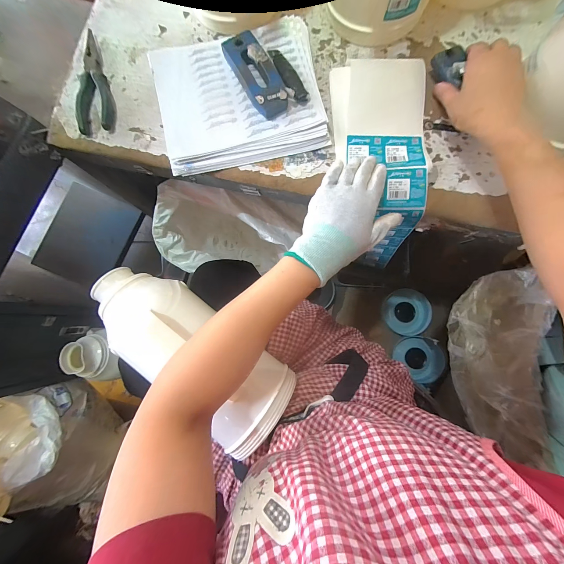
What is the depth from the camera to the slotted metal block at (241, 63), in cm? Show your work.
Opposite edges: (234, 36), (281, 114)
Physical size across the view ~ 13.7 cm
Size in the image = sqrt((281 - 234)**2 + (114 - 36)**2) = 91 px
Focal length ~ 250 px
Depth = focal length * physical size / size in the image = 250 * 13.7 / 91 = 37.6 cm
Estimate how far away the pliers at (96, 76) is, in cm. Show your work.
Opposite edges: (89, 28), (89, 137)
Physical size across the view ~ 17.8 cm
Size in the image = 137 - 28 = 109 px
Depth = focal length * physical size / size in the image = 250 * 17.8 / 109 = 40.8 cm
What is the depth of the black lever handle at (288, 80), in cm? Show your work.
Opposite edges: (273, 49), (303, 103)
Physical size across the view ~ 9.4 cm
Size in the image = sqrt((303 - 273)**2 + (103 - 49)**2) = 62 px
Depth = focal length * physical size / size in the image = 250 * 9.4 / 62 = 37.9 cm
